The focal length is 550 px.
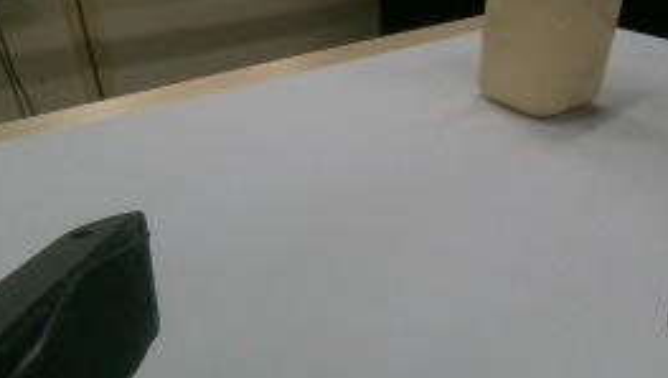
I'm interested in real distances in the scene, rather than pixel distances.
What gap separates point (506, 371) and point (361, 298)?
0.239ft

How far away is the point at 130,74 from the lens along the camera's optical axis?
152.0 centimetres

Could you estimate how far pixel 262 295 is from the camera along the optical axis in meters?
0.261

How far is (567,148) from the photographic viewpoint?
1.262ft

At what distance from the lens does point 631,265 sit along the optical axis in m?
0.275

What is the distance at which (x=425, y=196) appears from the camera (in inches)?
13.10

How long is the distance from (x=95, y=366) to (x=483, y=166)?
0.321 metres

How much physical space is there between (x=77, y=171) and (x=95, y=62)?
121.6cm

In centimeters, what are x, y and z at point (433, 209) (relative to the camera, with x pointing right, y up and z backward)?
(5.9, -1.2, -32.2)

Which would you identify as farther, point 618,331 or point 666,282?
point 666,282

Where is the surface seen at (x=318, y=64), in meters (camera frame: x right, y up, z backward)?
(-0.016, 0.135, -0.604)

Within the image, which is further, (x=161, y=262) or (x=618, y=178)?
(x=618, y=178)

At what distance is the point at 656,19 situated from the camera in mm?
1021

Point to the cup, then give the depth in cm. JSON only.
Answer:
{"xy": [554, 34], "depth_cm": 38.8}

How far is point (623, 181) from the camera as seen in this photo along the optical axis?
1.132ft

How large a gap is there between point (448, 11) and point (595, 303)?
138.2 centimetres

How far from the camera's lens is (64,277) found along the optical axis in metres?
0.071

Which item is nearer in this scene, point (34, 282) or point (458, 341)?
point (34, 282)
